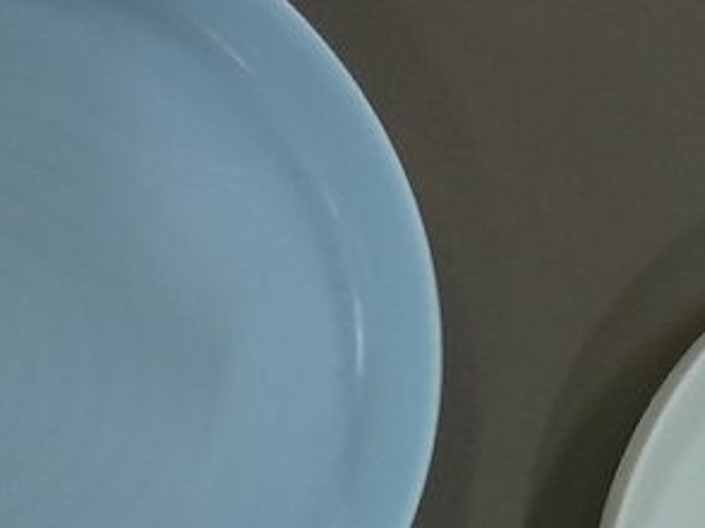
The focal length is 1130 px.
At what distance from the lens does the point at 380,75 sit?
24.8 centimetres

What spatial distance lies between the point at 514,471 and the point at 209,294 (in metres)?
0.086

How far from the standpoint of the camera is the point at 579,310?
0.873 ft

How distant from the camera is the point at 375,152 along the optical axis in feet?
0.743

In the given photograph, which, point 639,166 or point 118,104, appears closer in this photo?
point 118,104

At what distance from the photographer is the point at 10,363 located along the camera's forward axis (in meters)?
0.218

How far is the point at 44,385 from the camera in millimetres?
219

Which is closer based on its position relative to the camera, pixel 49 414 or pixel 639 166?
pixel 49 414

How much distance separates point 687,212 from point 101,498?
0.152m

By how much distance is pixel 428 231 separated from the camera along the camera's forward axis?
0.254m

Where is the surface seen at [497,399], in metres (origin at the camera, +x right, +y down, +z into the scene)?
(0.034, 0.031, 0.260)

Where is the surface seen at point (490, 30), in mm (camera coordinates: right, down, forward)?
(31, -52, 256)

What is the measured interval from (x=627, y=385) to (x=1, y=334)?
0.143 metres

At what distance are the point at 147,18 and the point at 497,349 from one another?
0.342ft

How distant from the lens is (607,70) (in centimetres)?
26.6

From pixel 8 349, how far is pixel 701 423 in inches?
6.21

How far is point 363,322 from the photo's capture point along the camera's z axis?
232 mm

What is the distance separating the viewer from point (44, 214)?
8.59 inches

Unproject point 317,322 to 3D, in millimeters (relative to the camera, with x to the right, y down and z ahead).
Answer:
(-7, 12, 231)

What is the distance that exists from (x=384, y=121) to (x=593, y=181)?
54 millimetres
